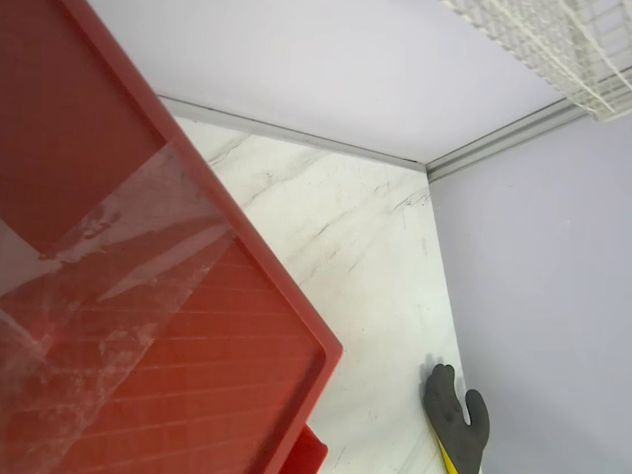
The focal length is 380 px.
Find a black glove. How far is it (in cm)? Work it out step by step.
Location: (461, 438)
Opposite edges: (434, 366), (481, 459)
Span in the image = √((481 − 434)² + (459 − 366)²) = 104 px
Physical span ≈ 17.2 cm
Depth = focal length × physical span ÷ span in the image = 380 × 17.2 ÷ 104 = 62.8 cm
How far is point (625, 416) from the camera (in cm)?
56.9
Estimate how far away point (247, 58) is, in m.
0.401
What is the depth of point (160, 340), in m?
0.144
